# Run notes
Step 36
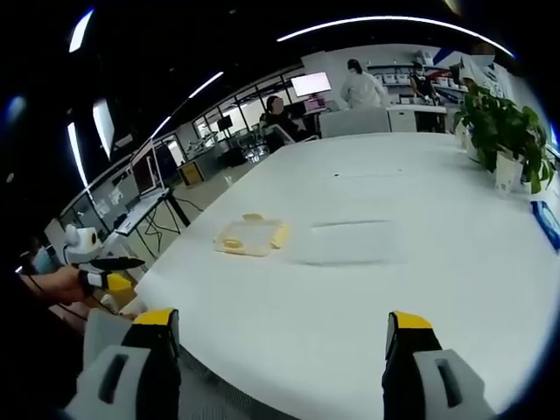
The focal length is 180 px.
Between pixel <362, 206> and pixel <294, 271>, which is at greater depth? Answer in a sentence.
Between pixel <362, 206> and pixel <294, 271>, the more distant from the lens is pixel <362, 206>.
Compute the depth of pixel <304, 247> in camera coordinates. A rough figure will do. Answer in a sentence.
The camera is separated from pixel <304, 247> by 0.36 metres.
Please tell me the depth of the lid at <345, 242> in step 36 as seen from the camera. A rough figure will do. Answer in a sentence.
The camera is separated from the lid at <345, 242> in step 36 by 0.33 metres.
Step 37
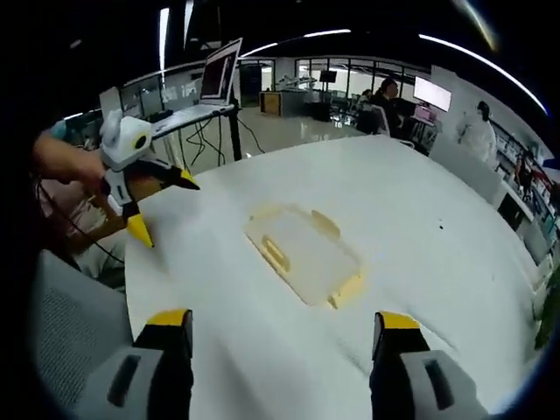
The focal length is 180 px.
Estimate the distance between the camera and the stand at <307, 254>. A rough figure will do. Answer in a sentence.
In camera coordinates, the stand at <307, 254> has a depth of 0.27 metres.
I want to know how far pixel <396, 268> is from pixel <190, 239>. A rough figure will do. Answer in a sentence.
The actual distance between pixel <396, 268> and pixel <190, 239> is close to 0.34 metres.
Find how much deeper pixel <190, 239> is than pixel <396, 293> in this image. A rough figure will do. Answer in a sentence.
The extra depth of pixel <190, 239> over pixel <396, 293> is 0.07 metres.
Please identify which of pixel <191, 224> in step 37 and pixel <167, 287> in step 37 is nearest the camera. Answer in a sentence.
Between pixel <191, 224> in step 37 and pixel <167, 287> in step 37, the one more in the foreground is pixel <167, 287> in step 37.
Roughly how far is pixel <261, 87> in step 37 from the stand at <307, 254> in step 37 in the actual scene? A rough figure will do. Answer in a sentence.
The stand at <307, 254> in step 37 lies at a distance from pixel <261, 87> in step 37 of about 6.33 metres.
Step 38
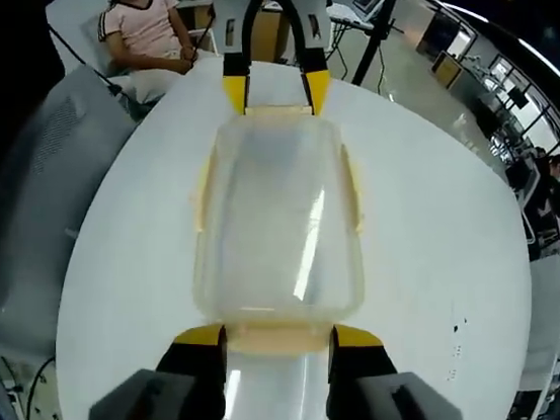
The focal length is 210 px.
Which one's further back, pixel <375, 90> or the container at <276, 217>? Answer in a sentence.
Measured from the camera, the farther of pixel <375, 90> and the container at <276, 217> is pixel <375, 90>.
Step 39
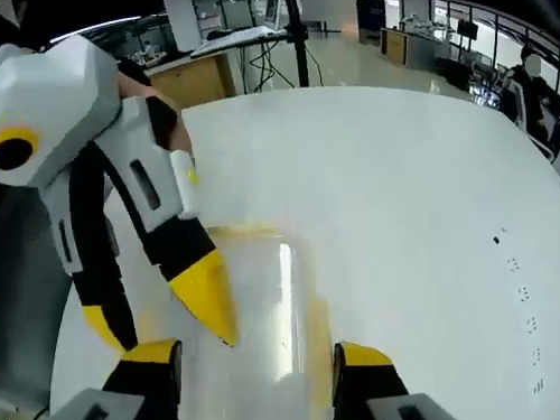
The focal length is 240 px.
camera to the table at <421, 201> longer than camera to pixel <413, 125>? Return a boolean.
false
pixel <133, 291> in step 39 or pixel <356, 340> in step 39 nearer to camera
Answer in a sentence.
Between pixel <133, 291> in step 39 and pixel <356, 340> in step 39, the one more in the foreground is pixel <356, 340> in step 39.
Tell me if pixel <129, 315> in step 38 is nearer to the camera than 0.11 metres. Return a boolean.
false
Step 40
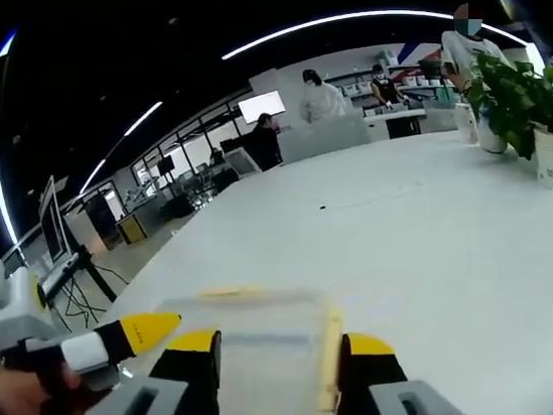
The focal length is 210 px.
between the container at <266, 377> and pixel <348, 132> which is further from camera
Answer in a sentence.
Of the container at <266, 377> and pixel <348, 132>, the one sitting further away is pixel <348, 132>.
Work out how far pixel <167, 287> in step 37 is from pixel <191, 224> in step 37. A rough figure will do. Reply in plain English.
Straight-line distance, pixel <167, 287> in step 37 to pixel <191, 224> in step 37: 0.13 metres.
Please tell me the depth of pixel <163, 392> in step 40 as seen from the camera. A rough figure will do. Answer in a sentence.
From where the picture was taken, pixel <163, 392> in step 40 is about 0.04 metres away.
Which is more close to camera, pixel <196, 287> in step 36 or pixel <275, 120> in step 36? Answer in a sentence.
Out of pixel <196, 287> in step 36 and pixel <275, 120> in step 36, closest to the camera is pixel <196, 287> in step 36.
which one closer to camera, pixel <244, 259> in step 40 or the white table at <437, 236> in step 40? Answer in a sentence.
When pixel <244, 259> in step 40 and the white table at <437, 236> in step 40 are compared by distance to the camera, the closer is the white table at <437, 236> in step 40.
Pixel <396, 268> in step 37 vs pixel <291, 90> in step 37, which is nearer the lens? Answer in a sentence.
In the comparison between pixel <396, 268> in step 37 and pixel <291, 90> in step 37, the closer to the camera is pixel <396, 268> in step 37.
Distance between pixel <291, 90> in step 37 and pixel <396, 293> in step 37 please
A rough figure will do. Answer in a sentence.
The distance from pixel <291, 90> in step 37 to pixel <396, 293> in step 37 is 5.53 metres.
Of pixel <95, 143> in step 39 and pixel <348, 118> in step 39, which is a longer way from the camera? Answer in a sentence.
Ranking pixel <95, 143> in step 39 and pixel <348, 118> in step 39 by depth, the farther comes out as pixel <348, 118> in step 39.
